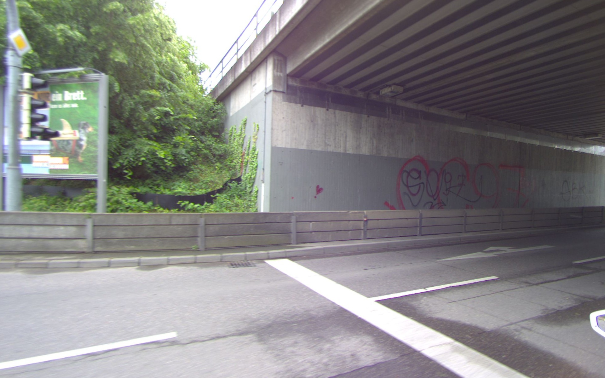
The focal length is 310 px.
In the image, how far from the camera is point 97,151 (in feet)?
28.0

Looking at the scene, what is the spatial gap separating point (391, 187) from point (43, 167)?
11.5 metres

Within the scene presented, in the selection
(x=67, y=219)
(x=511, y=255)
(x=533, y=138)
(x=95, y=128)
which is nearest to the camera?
(x=67, y=219)

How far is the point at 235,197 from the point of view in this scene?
36.5 feet

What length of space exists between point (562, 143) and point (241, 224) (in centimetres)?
2055

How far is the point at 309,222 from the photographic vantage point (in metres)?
7.72

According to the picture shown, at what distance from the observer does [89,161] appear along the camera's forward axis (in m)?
8.68

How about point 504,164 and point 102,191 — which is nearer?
point 102,191

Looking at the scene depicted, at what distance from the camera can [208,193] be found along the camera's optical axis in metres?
10.7

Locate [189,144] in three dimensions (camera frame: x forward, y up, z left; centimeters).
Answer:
(1268, 186, 472)

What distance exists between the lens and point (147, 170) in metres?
11.1

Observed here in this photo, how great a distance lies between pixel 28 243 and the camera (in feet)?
19.7

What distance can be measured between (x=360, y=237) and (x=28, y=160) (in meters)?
9.89

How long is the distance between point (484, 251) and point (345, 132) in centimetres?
567

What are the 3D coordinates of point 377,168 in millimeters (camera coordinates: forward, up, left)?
(11771, 845, -2771)

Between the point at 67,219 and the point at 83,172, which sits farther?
the point at 83,172

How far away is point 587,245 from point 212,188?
1170 cm

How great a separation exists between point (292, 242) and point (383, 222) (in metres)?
2.92

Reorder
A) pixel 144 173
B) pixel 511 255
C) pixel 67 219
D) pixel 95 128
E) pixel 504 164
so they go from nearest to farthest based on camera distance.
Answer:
pixel 67 219 → pixel 511 255 → pixel 95 128 → pixel 144 173 → pixel 504 164

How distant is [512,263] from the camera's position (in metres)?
6.59

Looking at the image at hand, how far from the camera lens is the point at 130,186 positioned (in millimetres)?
10053

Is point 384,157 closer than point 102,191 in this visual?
No

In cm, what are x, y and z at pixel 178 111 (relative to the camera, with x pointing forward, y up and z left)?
(1206, 298, 492)
